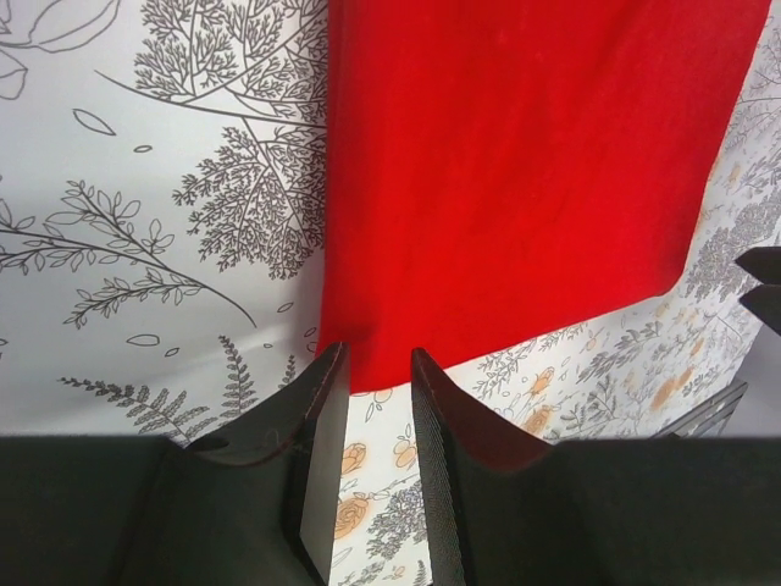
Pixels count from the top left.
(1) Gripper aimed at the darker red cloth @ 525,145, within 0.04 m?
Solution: no
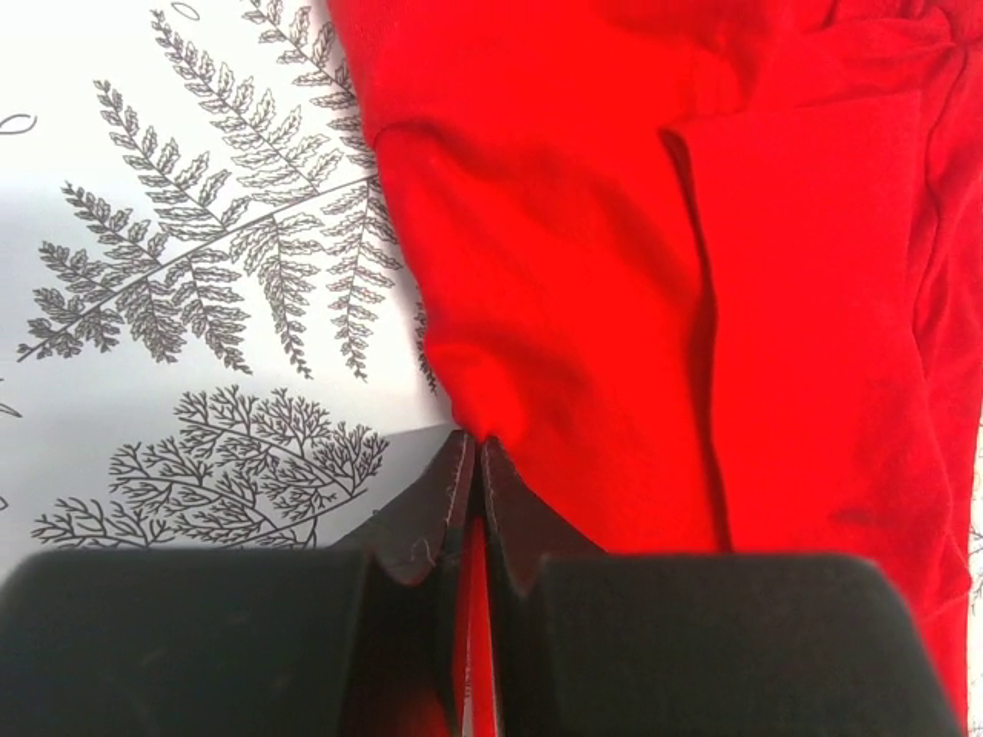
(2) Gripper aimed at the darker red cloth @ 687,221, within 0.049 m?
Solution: no
